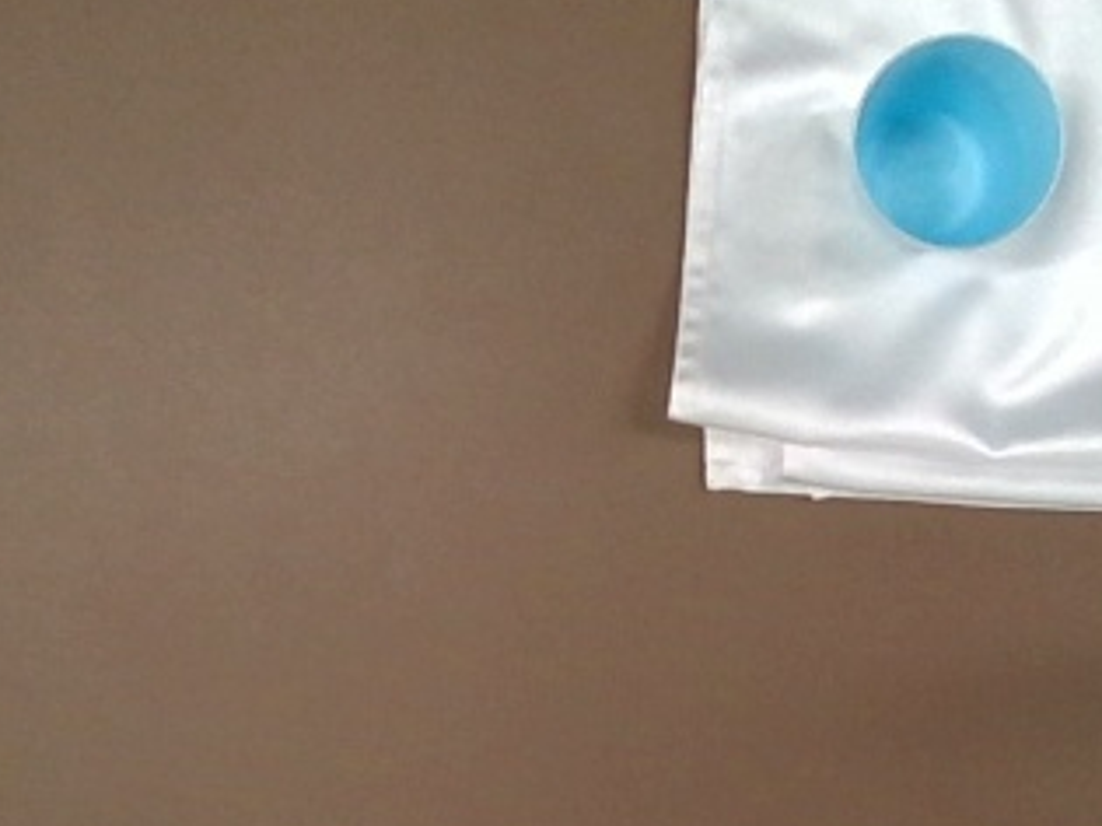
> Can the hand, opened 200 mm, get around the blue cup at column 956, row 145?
yes
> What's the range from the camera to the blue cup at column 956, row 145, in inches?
~20.9 in
